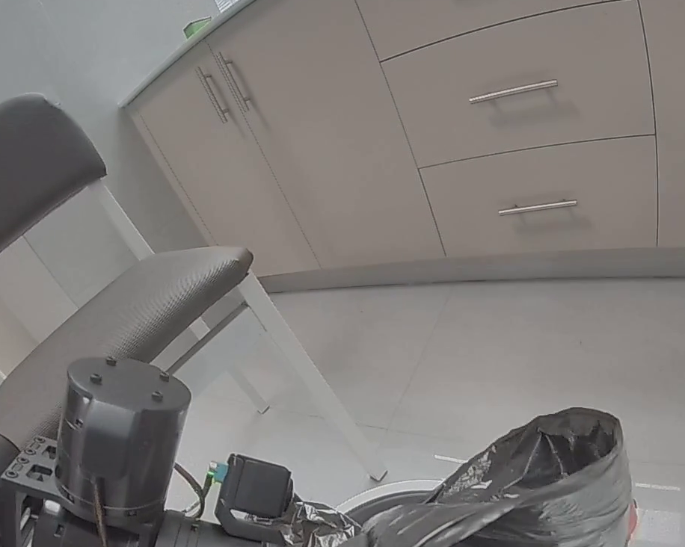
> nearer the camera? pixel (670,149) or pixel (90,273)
Pixel (670,149).
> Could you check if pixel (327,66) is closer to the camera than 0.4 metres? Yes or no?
No.
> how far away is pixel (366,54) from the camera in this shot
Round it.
Approximately 0.70 metres.
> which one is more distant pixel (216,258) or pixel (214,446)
Pixel (214,446).
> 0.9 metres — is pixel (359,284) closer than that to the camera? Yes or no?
No.
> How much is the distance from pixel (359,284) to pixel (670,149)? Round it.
Approximately 0.85 metres.
